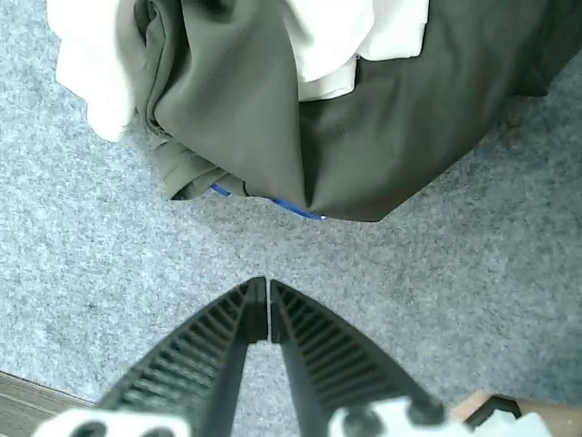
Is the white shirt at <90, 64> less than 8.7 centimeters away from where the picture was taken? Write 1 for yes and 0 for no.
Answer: 0
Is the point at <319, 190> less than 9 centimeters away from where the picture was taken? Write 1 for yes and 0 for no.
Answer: 0
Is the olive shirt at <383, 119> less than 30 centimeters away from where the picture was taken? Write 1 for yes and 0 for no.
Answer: 1
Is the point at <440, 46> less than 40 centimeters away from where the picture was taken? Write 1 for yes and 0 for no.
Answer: 1
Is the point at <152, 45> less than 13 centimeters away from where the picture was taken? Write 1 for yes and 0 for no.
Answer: 0
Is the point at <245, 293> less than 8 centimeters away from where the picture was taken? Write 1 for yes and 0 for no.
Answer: 0
